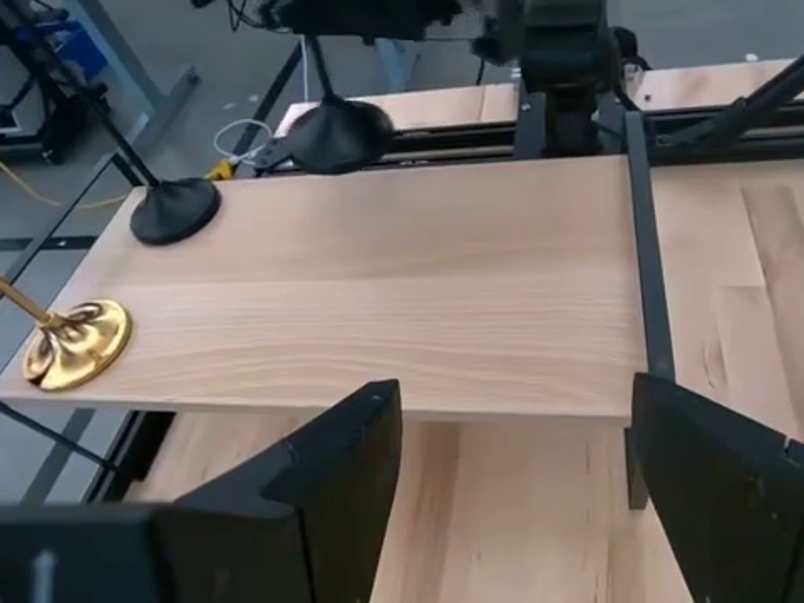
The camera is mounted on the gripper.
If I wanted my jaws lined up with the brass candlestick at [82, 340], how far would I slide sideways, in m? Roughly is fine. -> Left: 0.25 metres
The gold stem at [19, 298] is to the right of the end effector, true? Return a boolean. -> False
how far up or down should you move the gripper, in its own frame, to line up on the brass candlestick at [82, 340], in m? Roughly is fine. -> Down: 0.08 metres
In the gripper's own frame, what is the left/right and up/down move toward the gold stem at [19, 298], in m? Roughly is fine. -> Left: 0.28 metres; down: 0.05 metres
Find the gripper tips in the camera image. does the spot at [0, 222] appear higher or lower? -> Higher
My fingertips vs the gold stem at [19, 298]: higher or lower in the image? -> Lower
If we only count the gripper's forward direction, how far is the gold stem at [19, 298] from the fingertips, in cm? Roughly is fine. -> Around 20 centimetres
